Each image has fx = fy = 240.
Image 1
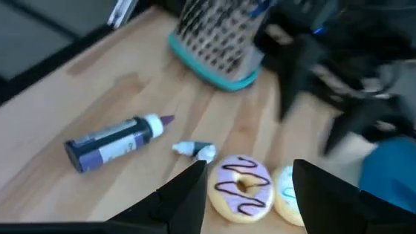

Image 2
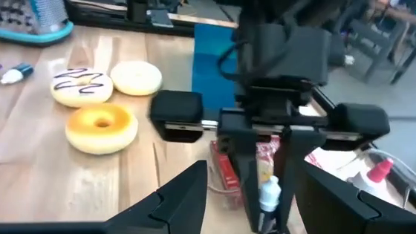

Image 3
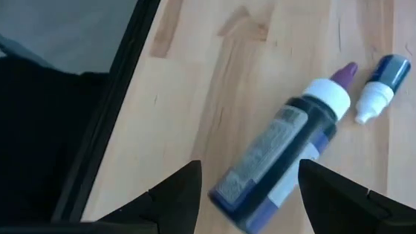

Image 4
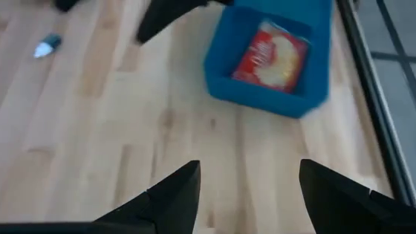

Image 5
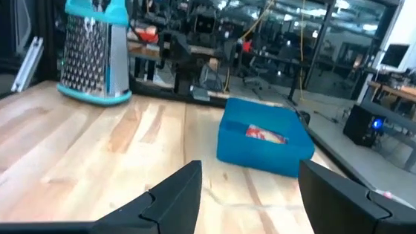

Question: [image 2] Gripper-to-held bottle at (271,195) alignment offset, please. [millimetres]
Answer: 18 to the right, then 50 down

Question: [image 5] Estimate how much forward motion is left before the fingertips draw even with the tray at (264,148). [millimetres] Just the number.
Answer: 306

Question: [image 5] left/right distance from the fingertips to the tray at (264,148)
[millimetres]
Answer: 47 to the right

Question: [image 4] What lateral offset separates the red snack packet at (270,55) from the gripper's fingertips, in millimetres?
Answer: 55 to the right

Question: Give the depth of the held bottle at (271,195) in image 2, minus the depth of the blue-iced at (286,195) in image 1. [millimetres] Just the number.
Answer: -116

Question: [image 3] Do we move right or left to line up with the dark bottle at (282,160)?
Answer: right

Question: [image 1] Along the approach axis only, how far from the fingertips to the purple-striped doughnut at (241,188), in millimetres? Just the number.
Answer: 149

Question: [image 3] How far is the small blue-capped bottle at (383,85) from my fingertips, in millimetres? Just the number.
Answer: 100

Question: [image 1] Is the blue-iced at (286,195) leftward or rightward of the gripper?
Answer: right

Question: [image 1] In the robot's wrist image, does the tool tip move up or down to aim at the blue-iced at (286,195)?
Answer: down

